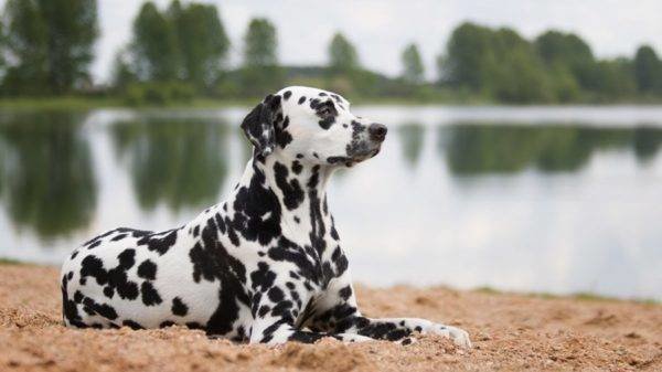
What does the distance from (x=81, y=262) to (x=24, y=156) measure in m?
42.0

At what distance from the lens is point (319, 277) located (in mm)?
5809

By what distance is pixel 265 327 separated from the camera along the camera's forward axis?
560 centimetres

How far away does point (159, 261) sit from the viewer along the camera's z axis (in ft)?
20.0

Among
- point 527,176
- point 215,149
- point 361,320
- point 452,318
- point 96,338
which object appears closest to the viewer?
point 96,338

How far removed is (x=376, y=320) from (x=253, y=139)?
5.19 feet

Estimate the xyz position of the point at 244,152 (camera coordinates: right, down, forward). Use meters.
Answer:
(-5.08, -1.94, 48.78)

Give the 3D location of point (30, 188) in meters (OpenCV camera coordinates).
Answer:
(-11.72, 0.09, 32.41)

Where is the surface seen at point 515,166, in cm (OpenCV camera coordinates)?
(981, -105, 4409)

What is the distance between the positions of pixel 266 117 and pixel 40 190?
28101mm

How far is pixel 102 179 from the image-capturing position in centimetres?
3572

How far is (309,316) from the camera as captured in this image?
6020 millimetres

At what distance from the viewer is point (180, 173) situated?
37750 mm

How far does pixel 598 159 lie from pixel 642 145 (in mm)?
11805

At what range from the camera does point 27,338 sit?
497 cm

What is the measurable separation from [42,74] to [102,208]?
56.5 metres

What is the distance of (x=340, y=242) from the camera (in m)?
6.09

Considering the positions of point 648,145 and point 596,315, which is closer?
point 596,315

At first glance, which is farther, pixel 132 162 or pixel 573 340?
pixel 132 162

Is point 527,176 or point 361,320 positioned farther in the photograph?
point 527,176

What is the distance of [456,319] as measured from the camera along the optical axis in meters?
9.45

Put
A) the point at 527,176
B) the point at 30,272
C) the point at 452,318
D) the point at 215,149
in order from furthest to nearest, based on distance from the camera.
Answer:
the point at 215,149
the point at 527,176
the point at 30,272
the point at 452,318

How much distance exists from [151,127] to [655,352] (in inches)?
2782
